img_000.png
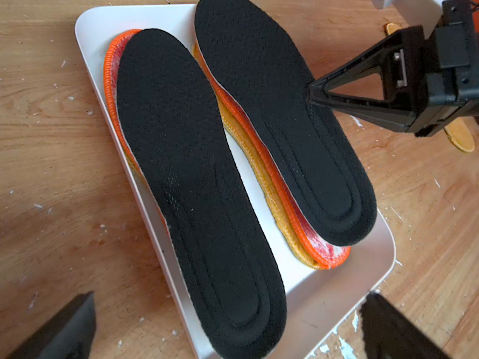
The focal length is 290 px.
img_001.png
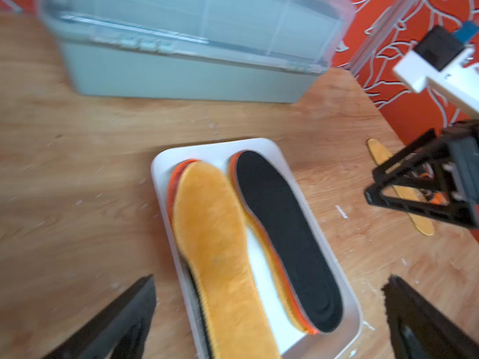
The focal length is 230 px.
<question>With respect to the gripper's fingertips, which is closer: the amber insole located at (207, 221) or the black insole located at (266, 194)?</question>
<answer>amber insole</answer>
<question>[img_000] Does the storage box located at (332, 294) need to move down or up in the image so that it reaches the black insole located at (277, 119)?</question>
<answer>up</answer>
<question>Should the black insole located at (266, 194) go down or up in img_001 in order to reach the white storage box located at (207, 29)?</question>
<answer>up</answer>
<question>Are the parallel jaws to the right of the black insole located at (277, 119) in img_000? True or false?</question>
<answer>False.</answer>
